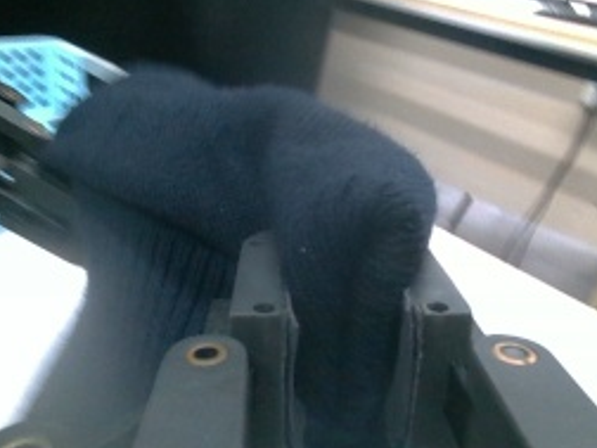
What is the distance between the camera and the point at (569, 363)?
=> The point at (569, 363) sits about 0.367 m away.
Less than 0.9 m between the lens and the point at (446, 50)?
=> No
Compute the depth of the point at (275, 380) in camera coordinates.
=> Maybe 0.079 m.
